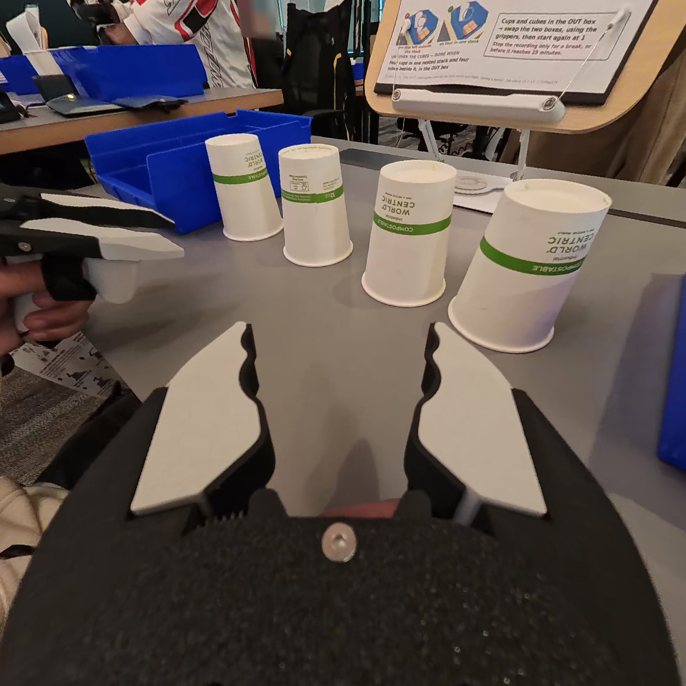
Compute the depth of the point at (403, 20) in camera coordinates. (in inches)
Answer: Roughly 15.5 inches
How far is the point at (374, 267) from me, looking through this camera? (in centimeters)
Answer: Roughly 28.3 centimeters
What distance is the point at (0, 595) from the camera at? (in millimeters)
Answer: Roughly 155 millimeters
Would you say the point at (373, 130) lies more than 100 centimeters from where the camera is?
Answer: Yep
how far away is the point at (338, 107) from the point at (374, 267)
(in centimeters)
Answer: Roughly 167.5 centimeters
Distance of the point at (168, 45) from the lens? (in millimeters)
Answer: Roughly 726 millimeters
